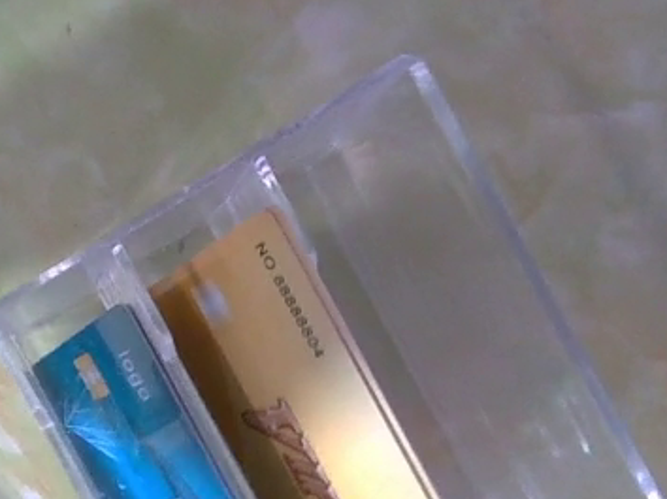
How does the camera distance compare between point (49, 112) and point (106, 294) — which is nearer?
point (106, 294)

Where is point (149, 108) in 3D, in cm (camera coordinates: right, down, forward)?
(-4.9, -3.8, 19.5)

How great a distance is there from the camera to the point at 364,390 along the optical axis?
0.450 feet

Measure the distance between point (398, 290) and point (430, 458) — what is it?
4.5 cm

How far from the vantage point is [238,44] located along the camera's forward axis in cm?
19.7

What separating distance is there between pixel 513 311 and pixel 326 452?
0.073 meters

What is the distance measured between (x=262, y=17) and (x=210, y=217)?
0.236 feet

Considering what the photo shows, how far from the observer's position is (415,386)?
0.195m

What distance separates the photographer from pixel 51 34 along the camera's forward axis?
195mm

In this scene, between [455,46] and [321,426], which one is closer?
[321,426]

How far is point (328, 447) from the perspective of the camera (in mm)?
147

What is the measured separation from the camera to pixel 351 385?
139mm

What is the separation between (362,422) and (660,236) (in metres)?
0.106

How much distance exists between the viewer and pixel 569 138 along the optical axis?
200mm

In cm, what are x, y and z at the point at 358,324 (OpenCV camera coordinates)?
(0.6, 2.0, 19.5)

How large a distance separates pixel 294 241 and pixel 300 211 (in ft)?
0.193

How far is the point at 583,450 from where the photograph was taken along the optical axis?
19.7 centimetres

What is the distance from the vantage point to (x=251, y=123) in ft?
0.644

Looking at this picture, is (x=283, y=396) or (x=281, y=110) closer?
(x=283, y=396)

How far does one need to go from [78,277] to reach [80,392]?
35mm

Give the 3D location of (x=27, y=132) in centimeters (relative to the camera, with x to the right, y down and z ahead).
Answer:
(-8.3, -3.2, 19.3)
